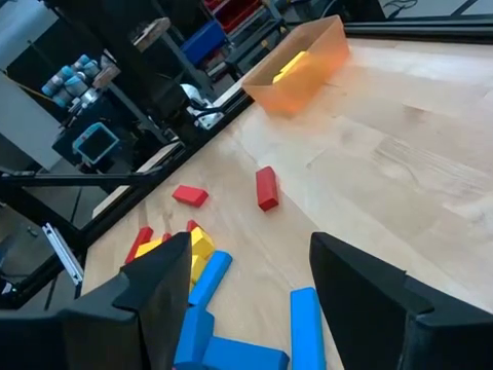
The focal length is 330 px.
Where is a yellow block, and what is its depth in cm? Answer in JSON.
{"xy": [201, 241], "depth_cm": 45.9}
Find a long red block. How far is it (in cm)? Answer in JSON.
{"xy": [144, 235], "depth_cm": 61.6}
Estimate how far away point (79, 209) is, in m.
3.510
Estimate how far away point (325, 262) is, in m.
0.093
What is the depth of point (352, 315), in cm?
7.8
